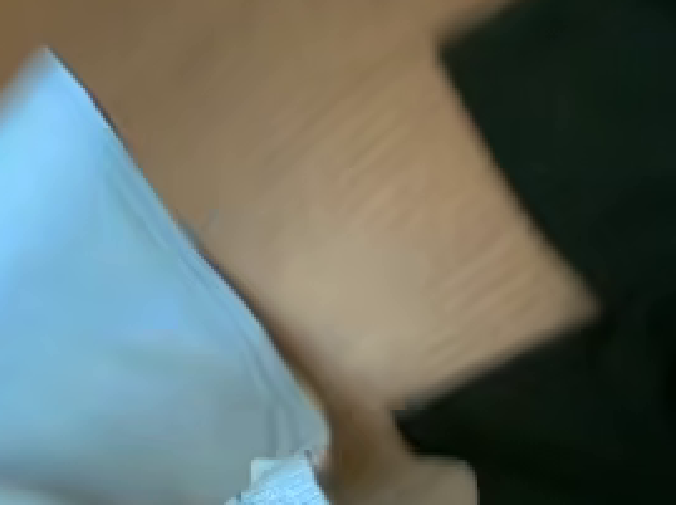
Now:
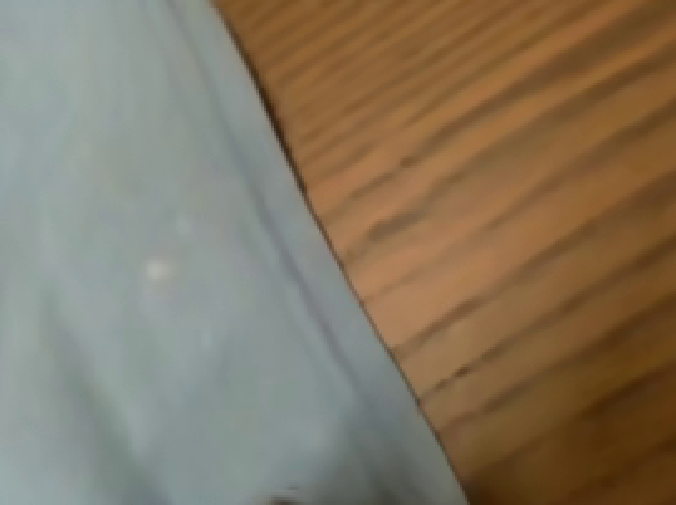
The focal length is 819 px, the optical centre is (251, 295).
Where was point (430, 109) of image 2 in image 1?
[274, 143]
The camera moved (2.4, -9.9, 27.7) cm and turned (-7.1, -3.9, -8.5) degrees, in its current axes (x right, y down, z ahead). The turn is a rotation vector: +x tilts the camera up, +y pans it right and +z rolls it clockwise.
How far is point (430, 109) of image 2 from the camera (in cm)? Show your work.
Same point in image 1: (274, 143)
Lens distortion: small
Corrected for the turn = (274, 143) rotated by (7.1, 3.9, 8.5) degrees = (362, 44)
Shift in x = 362 - 430 = -68 px
Pixels from centre = 362 - 251 = 111 px
Depth = (focal length · move right - pixels from centre · move ahead) / shift = (819 · 2.4 - 111 · 27.7) / (-68) = (1965.6 - 3074.7) / (-68) = -1109.1 / (-68) = 16.3 cm
